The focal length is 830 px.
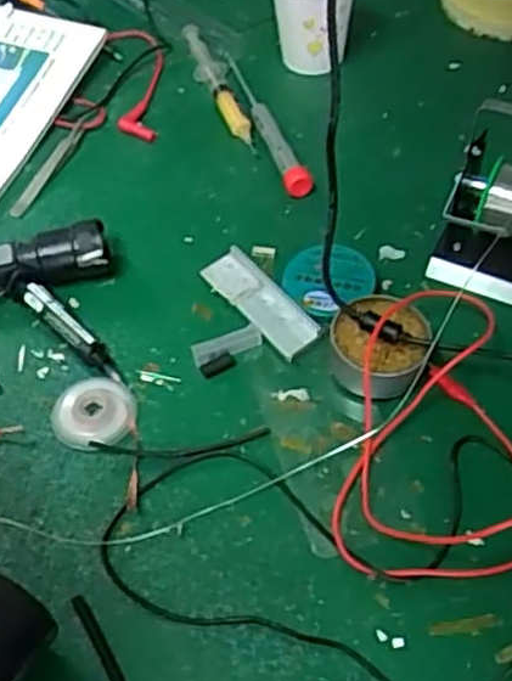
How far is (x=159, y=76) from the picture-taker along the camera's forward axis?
29.62 inches

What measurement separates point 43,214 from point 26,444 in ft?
0.677

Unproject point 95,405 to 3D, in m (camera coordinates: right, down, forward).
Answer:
(-0.104, 0.042, 0.538)

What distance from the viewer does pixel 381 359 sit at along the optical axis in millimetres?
521

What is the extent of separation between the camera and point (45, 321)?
575 millimetres

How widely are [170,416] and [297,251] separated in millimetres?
157

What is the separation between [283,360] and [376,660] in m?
0.206

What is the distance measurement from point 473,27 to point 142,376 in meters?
0.470

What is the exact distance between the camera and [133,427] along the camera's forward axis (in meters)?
0.530

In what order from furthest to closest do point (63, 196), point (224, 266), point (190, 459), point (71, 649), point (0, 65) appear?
point (0, 65), point (63, 196), point (224, 266), point (190, 459), point (71, 649)

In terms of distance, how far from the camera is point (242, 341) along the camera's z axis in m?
0.564

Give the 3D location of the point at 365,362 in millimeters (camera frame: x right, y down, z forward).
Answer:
(69, 14, 522)

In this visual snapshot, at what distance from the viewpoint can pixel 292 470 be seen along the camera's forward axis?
508 millimetres

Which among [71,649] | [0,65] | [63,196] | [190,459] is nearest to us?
[71,649]

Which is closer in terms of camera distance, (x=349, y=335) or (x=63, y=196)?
(x=349, y=335)

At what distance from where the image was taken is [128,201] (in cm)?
65.2

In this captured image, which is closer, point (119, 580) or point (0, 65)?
point (119, 580)

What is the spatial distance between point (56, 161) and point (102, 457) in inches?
11.43

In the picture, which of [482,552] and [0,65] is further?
[0,65]

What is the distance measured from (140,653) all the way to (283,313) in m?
0.240

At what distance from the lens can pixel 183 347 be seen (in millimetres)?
564

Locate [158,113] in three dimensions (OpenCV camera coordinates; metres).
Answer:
(-0.082, -0.192, 0.716)

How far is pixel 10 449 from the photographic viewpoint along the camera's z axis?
0.531m
